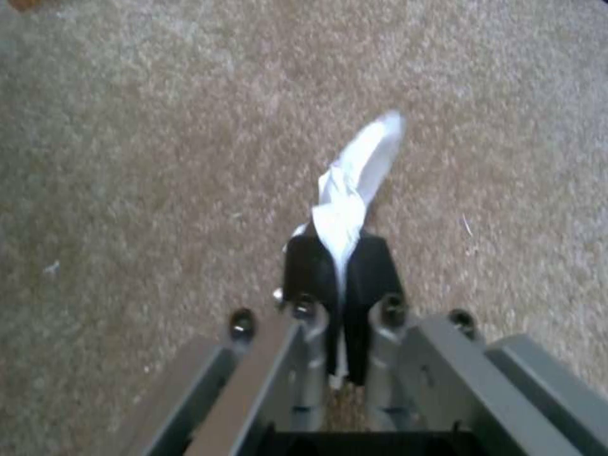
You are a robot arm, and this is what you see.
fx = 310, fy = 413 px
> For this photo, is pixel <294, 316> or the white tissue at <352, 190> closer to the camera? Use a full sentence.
Comparing how far pixel <294, 316> and the white tissue at <352, 190> are from the camera, the nearer is pixel <294, 316>.
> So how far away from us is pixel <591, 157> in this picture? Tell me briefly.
The distance between the lens and pixel <591, 157> is 7.8 inches.
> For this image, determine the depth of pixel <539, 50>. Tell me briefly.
The depth of pixel <539, 50> is 9.4 inches.
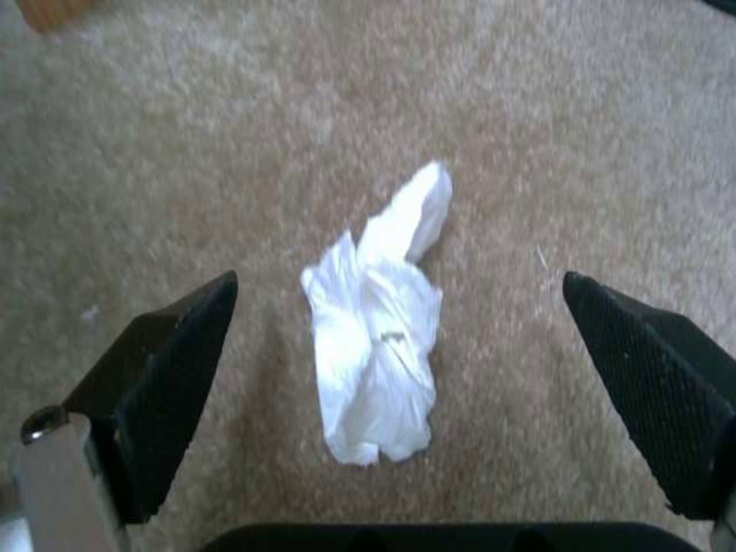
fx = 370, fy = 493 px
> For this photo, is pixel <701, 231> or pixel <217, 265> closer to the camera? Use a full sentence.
Comparing how far pixel <701, 231> and pixel <217, 265> are from the camera, the nearer is pixel <217, 265>.
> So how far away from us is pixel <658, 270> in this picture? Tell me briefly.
The distance between the lens and pixel <658, 270> is 7.4 inches.
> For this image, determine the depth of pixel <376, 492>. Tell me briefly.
The depth of pixel <376, 492> is 5.2 inches.
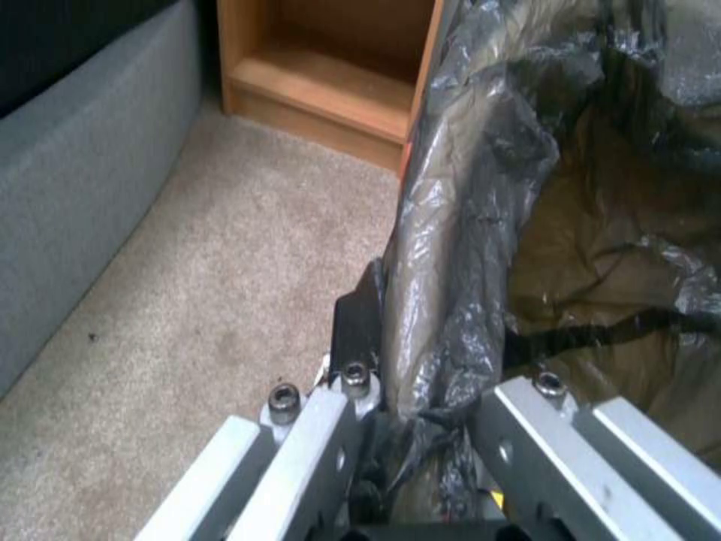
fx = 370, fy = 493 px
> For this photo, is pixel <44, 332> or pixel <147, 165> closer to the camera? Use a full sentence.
Comparing how far pixel <44, 332> and pixel <147, 165> are from the camera, the nearer is pixel <44, 332>.
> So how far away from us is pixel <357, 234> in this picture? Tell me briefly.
The distance between the lens and pixel <357, 234> is 24.9 inches.
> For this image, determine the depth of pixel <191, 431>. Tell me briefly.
The depth of pixel <191, 431> is 16.5 inches.
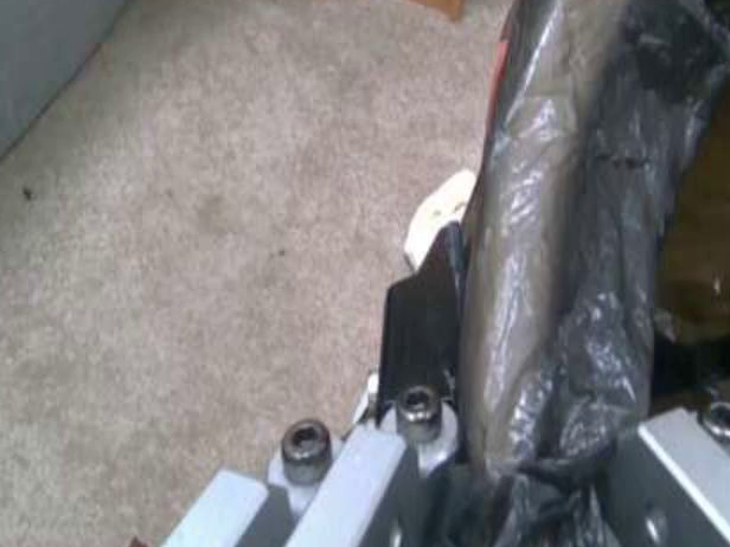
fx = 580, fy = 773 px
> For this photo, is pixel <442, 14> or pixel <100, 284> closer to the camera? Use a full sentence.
Comparing how far pixel <442, 14> and pixel <100, 284> are from the camera, the nearer is pixel <100, 284>.
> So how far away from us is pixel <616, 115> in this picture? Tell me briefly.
The distance between the lens and pixel <616, 115> is 4.6 inches.
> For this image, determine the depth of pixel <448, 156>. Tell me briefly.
The depth of pixel <448, 156> is 25.9 inches.
